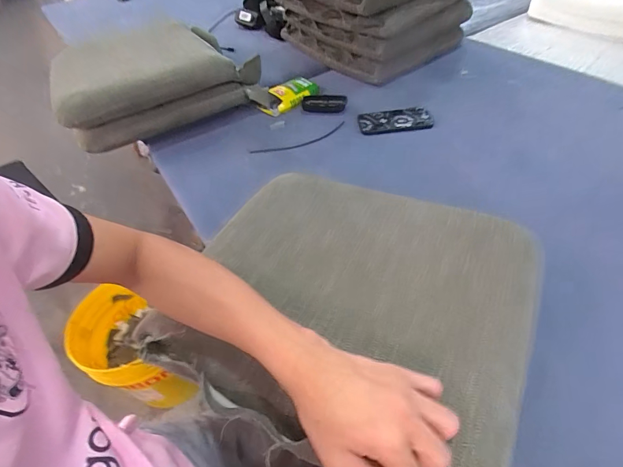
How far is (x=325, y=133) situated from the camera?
79.1 cm

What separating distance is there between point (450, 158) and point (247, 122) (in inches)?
18.37

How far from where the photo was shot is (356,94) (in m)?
0.939

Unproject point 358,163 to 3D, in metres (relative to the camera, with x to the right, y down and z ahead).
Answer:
(0.099, -0.150, 0.759)

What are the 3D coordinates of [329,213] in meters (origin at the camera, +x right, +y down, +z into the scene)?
(0.028, -0.031, 0.546)

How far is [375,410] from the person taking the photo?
0.284 meters

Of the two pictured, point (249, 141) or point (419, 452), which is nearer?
point (419, 452)

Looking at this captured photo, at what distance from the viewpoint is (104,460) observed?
0.325 metres

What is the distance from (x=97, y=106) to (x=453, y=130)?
74.3cm

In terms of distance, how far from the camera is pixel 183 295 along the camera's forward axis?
36.9 cm

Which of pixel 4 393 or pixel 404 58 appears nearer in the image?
pixel 4 393

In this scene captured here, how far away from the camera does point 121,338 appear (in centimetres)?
111.0

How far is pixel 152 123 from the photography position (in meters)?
0.746

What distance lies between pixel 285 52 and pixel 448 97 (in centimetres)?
56.1

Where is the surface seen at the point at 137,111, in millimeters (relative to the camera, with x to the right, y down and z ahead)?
(-364, -256, 744)

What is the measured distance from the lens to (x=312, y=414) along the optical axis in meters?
0.291

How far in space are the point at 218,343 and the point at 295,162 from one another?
452mm

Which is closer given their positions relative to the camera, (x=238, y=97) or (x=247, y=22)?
(x=238, y=97)

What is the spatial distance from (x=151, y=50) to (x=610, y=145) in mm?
993

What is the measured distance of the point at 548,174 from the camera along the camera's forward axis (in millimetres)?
658

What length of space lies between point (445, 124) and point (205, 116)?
0.543 meters

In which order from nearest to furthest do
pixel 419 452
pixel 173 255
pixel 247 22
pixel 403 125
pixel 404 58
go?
pixel 419 452, pixel 173 255, pixel 403 125, pixel 404 58, pixel 247 22

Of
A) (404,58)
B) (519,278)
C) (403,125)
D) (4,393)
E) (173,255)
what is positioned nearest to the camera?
(4,393)
